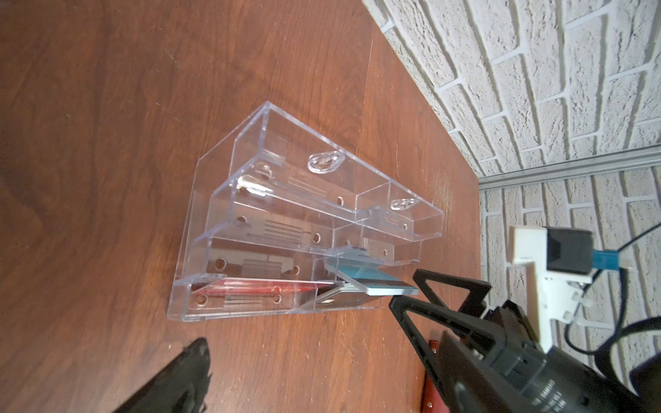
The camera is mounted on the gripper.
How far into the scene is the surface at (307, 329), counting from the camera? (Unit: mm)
The camera is 221 millimeters from the surface at (307, 329).
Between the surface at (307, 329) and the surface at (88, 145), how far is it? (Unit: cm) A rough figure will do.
20 centimeters
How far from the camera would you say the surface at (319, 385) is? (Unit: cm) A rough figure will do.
Approximately 23 centimeters.
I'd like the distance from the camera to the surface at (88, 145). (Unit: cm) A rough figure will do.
The surface at (88, 145) sits about 13 centimeters away.
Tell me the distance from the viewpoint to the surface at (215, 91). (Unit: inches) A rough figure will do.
The depth is 7 inches.
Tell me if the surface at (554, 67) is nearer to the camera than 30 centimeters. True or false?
false
